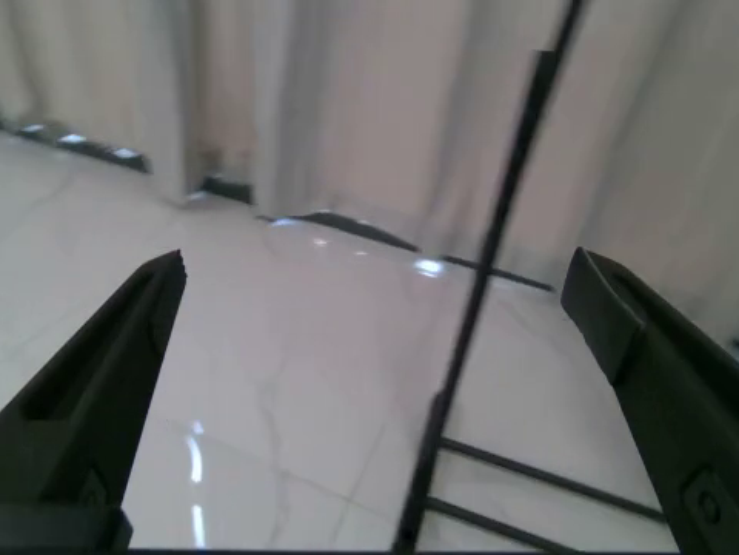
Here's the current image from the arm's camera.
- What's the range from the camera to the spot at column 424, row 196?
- 154.3 centimeters
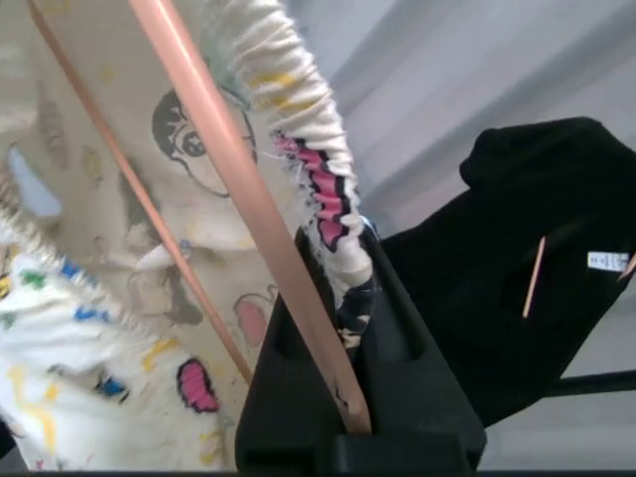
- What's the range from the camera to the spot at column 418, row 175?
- 150.5 centimeters
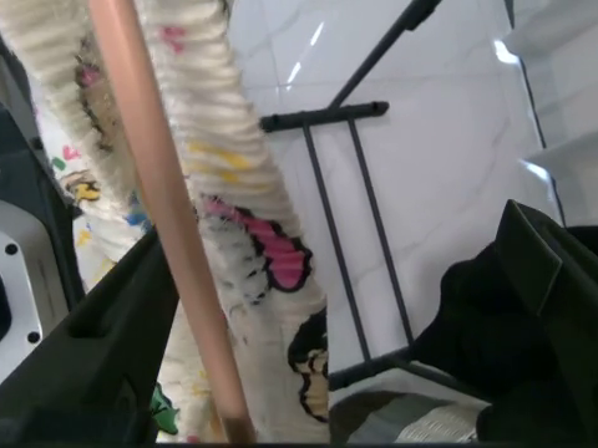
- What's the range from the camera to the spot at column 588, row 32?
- 118.9 centimeters
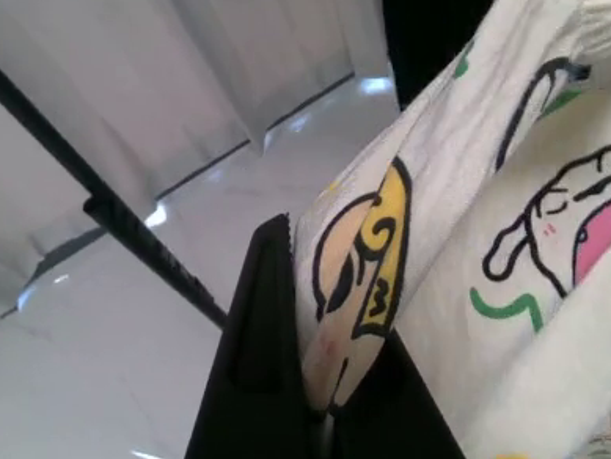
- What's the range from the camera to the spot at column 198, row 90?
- 144.9 centimeters
